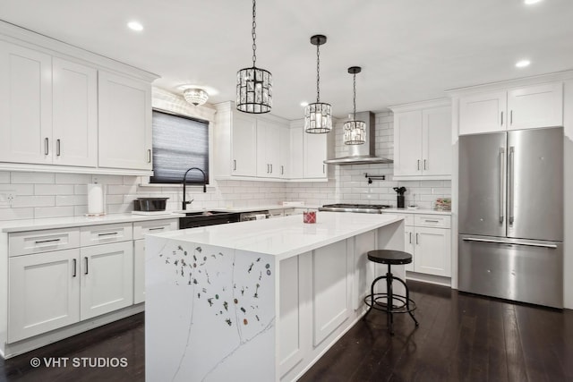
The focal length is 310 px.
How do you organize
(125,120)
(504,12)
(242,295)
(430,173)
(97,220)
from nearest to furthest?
(242,295) → (504,12) → (97,220) → (125,120) → (430,173)

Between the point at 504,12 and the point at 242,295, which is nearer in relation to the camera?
the point at 242,295

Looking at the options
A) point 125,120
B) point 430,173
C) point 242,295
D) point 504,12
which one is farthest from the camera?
point 430,173

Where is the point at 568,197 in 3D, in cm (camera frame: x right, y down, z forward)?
(293, 7, 324)

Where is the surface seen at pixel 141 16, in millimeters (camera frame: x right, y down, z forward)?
(-1068, -1282, 2281)

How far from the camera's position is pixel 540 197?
3314mm

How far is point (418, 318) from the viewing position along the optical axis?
293cm

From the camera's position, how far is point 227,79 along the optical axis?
3559 mm

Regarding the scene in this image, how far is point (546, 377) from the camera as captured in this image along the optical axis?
2.02 metres

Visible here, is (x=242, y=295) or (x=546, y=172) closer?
(x=242, y=295)

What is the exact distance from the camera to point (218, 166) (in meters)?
4.62

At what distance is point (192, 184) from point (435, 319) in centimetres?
331

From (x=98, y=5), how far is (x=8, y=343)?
244 cm

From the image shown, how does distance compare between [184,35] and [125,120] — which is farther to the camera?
[125,120]

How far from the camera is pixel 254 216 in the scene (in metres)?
4.30

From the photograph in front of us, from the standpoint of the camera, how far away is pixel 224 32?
2.53 meters

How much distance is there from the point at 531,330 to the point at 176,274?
3014 mm

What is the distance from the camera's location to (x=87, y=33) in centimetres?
252

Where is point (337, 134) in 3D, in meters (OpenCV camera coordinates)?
(0.93, -1.02, 5.61)

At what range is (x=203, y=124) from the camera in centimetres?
454

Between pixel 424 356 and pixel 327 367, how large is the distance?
2.44 feet

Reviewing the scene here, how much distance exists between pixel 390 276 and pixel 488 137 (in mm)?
2165

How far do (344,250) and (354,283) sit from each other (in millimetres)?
383
